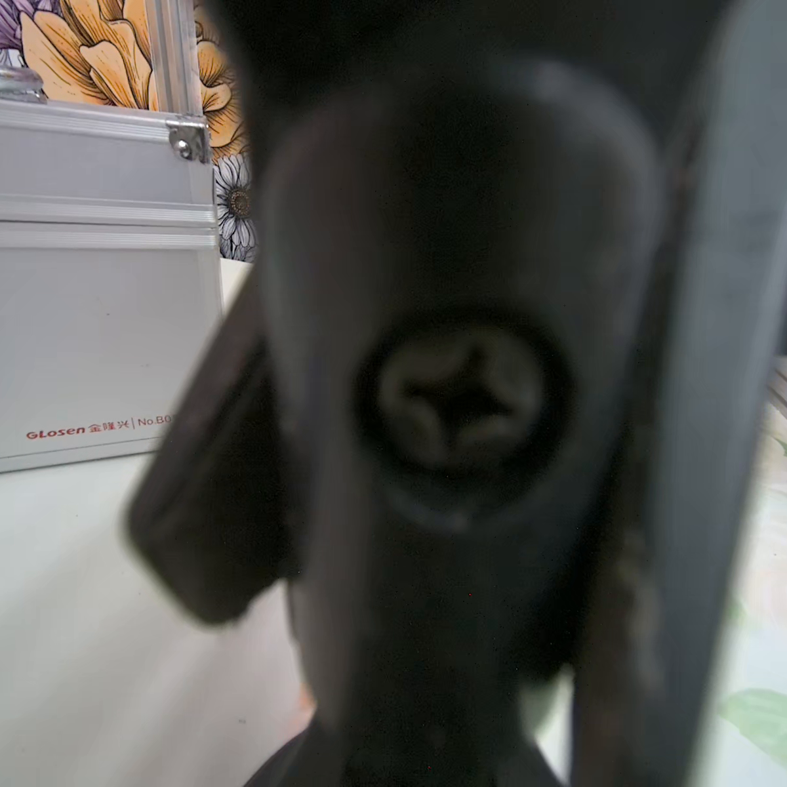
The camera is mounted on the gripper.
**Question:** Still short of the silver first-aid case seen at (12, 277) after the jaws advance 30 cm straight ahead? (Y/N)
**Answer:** N

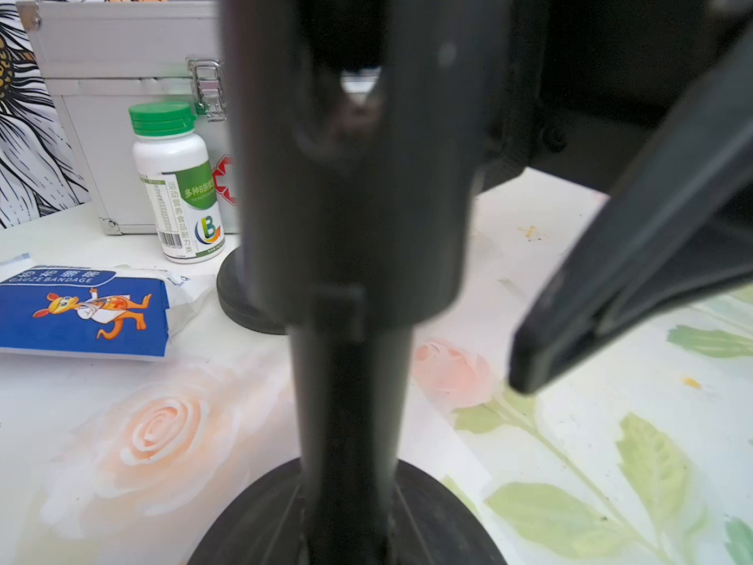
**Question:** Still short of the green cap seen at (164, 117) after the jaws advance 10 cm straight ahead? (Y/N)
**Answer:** Y

